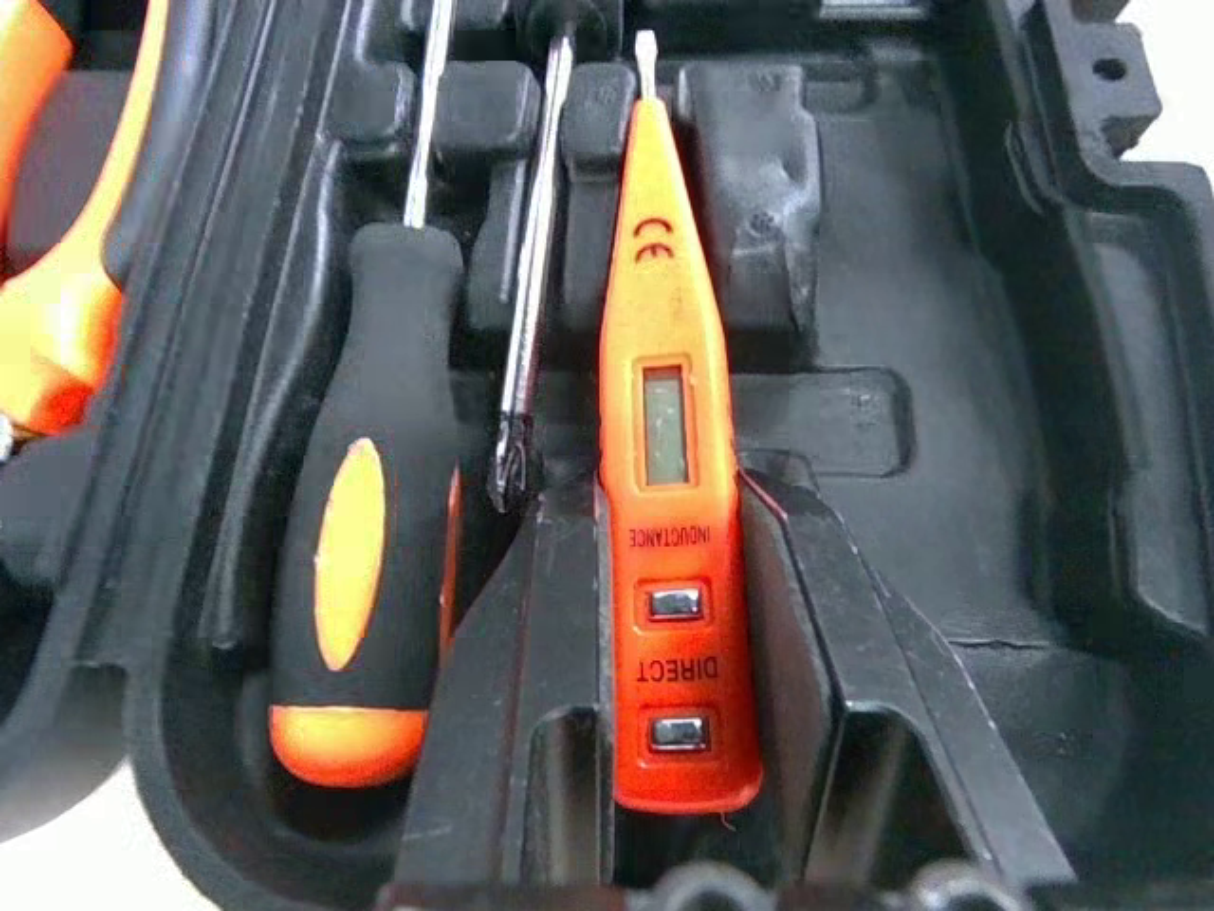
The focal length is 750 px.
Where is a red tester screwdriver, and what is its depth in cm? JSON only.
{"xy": [668, 456], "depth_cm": 8.7}
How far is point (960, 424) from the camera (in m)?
0.117
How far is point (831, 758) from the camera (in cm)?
6.2
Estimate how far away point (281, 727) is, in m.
0.091
